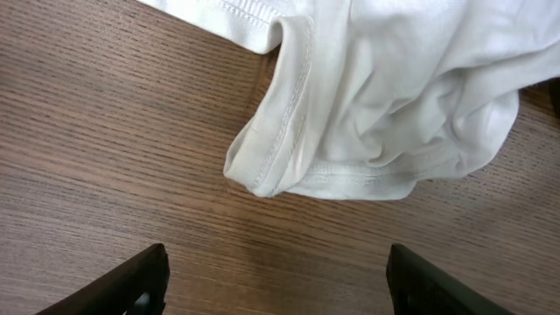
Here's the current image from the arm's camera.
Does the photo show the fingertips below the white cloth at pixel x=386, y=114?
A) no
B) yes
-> B
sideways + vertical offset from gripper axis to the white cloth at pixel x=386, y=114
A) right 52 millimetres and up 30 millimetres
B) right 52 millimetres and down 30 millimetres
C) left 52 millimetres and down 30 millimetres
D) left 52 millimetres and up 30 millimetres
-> A
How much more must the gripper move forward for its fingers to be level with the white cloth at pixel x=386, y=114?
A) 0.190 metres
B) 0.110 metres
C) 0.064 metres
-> C
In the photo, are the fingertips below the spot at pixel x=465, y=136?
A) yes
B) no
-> A
